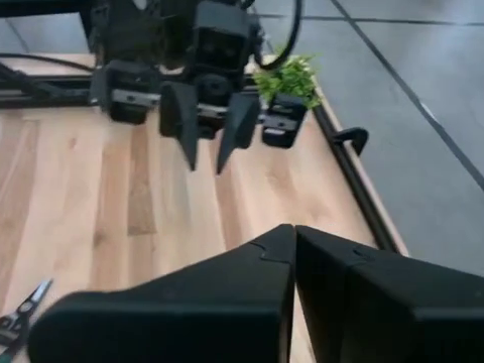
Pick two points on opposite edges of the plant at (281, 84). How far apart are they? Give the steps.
Physical size ≈ 8.8 cm
Opposite edges: (258, 88), (312, 80)
Size in the image = √((312 − 258)² + (88 − 80)²) = 55 px
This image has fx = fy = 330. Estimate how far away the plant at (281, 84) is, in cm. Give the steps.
Distance from the camera = focal length × physical size / size in the image = 330 × 8.8 / 55 = 52.8 cm
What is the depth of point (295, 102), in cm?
30.9
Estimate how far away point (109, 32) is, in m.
0.50
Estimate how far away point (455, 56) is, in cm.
277.2
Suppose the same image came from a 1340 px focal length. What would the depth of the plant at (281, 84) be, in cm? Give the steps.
Distance from the camera = focal length × physical size / size in the image = 1340 × 8.8 / 55 = 214.4 cm
